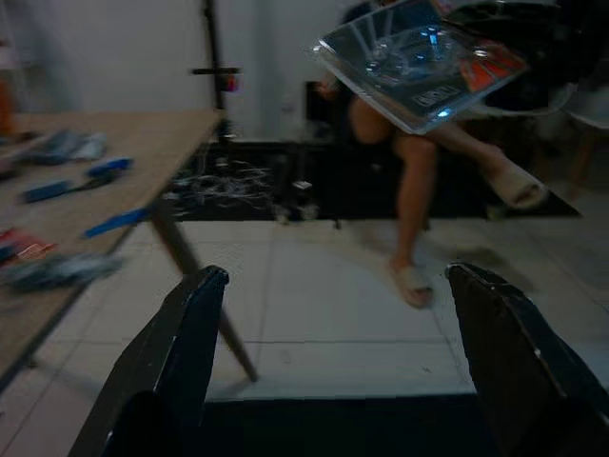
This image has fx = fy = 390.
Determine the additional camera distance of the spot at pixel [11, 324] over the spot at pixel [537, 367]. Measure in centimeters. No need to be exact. approximately 21cm
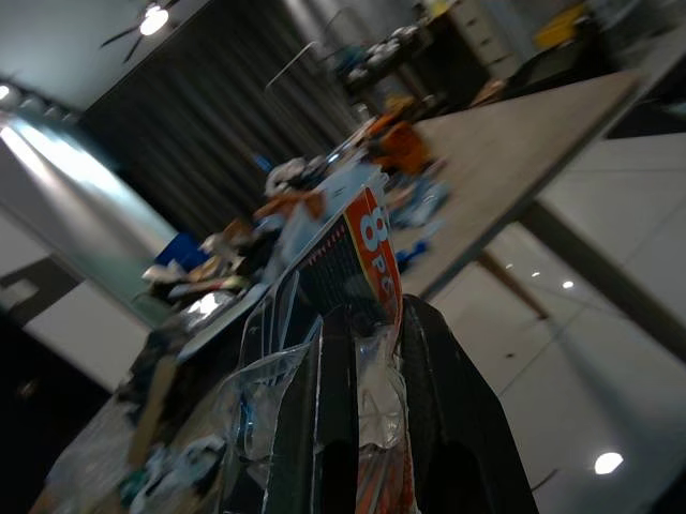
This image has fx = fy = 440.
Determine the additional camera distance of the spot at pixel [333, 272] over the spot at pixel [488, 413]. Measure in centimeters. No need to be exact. approximately 5cm
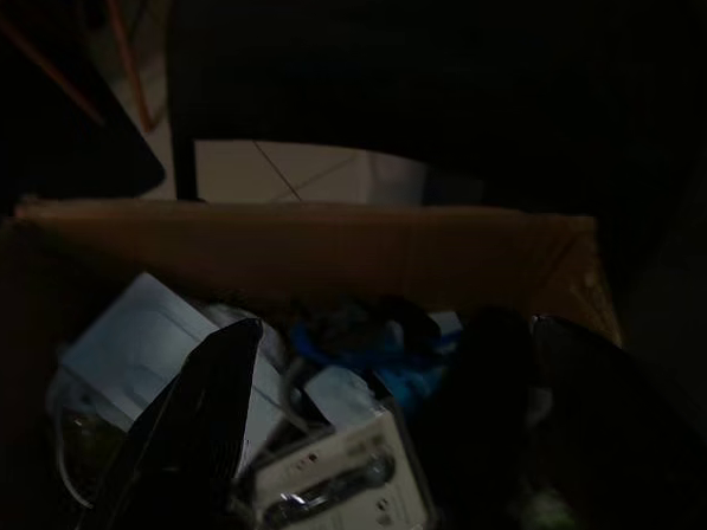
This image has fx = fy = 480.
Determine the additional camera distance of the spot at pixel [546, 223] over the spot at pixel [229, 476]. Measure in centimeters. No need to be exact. approximately 26cm
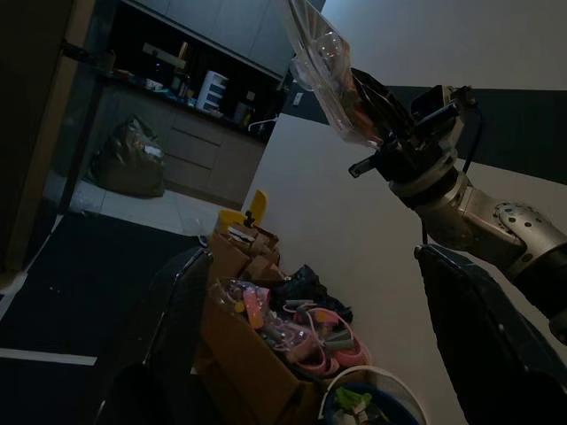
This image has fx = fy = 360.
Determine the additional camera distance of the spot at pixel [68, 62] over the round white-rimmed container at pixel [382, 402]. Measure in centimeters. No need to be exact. approximately 20cm
